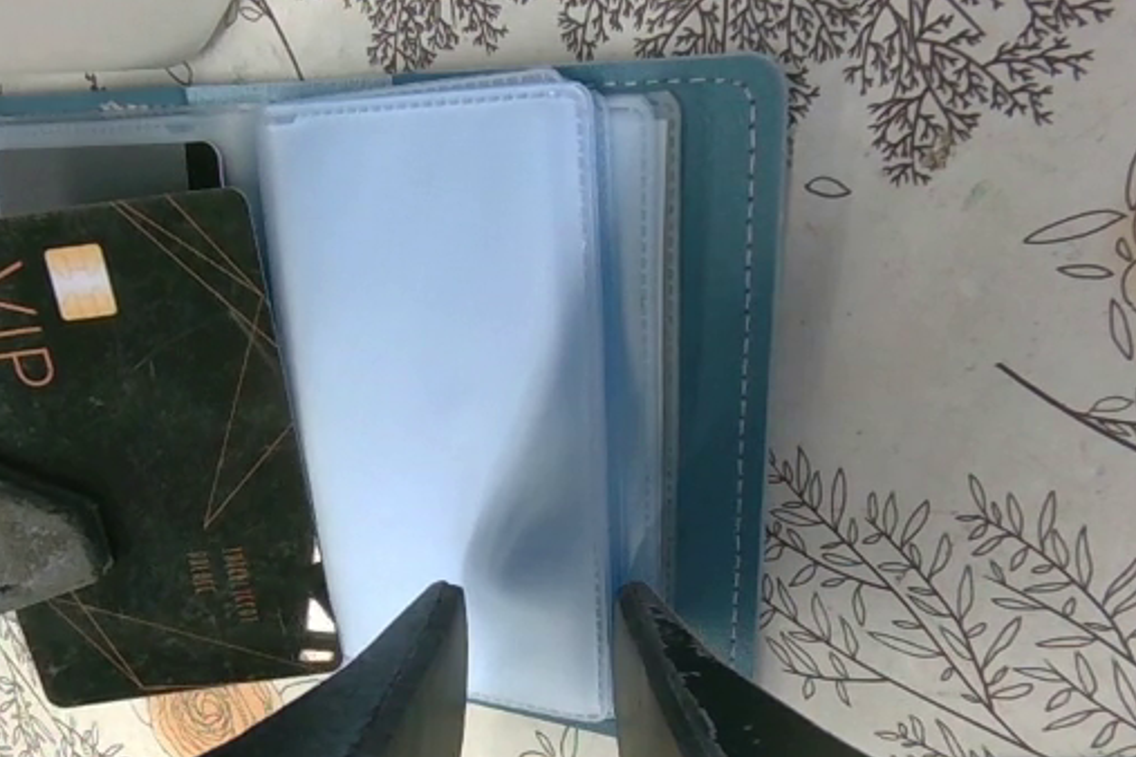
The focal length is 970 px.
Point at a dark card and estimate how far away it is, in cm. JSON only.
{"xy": [88, 310], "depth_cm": 15.0}
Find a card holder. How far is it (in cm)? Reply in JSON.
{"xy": [431, 187], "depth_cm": 13.5}
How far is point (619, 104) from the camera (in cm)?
12.8
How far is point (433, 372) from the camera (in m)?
0.146
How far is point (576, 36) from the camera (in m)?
0.136
